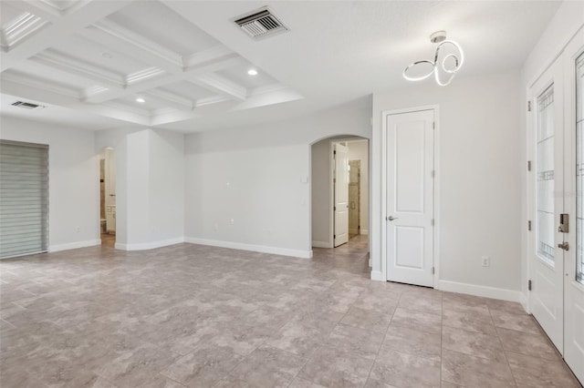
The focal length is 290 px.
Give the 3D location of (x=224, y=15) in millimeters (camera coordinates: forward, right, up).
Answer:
(2387, -561, 1471)

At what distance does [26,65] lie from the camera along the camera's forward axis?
379cm

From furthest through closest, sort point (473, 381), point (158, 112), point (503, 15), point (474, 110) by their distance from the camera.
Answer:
point (158, 112) > point (474, 110) > point (503, 15) > point (473, 381)

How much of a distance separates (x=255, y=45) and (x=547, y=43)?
8.68 ft

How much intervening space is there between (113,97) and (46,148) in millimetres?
2819

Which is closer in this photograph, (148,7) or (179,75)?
(148,7)

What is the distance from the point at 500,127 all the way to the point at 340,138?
3.38 metres

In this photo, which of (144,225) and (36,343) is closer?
(36,343)

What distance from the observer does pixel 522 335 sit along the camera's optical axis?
263 centimetres

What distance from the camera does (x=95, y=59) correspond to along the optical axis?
3717 millimetres

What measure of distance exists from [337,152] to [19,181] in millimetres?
6755

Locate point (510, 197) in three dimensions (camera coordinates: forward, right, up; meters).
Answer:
(3.44, 2.59, -0.04)

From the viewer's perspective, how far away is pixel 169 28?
9.78ft

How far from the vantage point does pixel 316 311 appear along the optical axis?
319cm

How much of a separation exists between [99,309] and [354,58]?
399cm

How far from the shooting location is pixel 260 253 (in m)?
6.07

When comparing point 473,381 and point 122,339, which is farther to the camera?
point 122,339

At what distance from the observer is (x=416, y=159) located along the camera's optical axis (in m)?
3.92

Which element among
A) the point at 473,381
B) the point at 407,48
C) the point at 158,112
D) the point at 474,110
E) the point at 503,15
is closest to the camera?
the point at 473,381

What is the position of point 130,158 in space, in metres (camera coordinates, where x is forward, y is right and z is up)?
(6.50, -3.64, 0.81)

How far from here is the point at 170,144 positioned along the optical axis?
273 inches

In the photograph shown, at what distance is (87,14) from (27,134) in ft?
16.8

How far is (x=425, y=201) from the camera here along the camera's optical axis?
3.88m
